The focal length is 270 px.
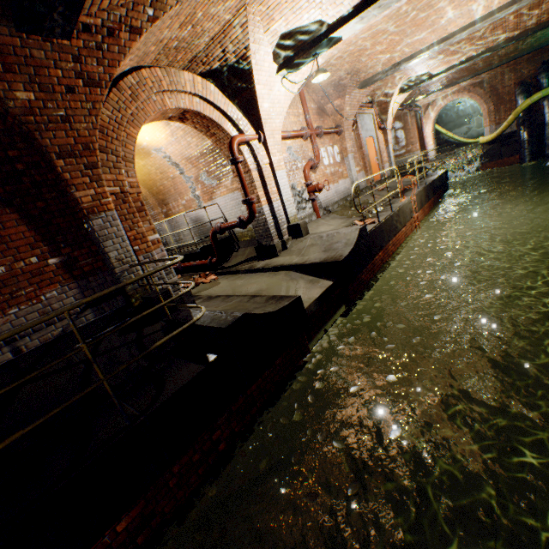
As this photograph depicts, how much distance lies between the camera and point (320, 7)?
505cm

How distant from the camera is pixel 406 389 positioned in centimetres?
780

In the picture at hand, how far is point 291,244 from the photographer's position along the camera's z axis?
8.08 m

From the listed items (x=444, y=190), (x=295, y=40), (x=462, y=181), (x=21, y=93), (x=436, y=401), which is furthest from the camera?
(x=462, y=181)

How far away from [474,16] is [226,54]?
7.24m

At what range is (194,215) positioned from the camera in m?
10.9

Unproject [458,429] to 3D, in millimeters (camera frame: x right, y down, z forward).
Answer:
(4546, 3825, 6781)

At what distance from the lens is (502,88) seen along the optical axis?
18.1 meters

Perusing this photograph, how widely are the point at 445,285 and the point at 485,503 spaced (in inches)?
357

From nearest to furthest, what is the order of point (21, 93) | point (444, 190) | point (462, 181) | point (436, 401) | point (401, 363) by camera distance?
point (21, 93)
point (436, 401)
point (401, 363)
point (444, 190)
point (462, 181)

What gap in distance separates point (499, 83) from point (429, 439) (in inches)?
906

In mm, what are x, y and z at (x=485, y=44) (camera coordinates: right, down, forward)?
(8299, -9040, 10773)

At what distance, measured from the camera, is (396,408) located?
7293 mm

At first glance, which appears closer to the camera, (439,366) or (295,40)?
(295,40)

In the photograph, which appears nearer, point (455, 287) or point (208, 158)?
point (208, 158)

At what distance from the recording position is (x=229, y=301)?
565 centimetres

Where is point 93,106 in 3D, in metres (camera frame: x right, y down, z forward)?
(-2.75, -2.54, 4.16)

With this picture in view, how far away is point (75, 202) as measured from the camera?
427cm

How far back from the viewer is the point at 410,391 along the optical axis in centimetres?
777

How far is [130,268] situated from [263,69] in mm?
5295

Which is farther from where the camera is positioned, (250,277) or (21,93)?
(250,277)

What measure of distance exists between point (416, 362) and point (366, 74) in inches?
386

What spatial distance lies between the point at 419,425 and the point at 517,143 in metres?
18.5
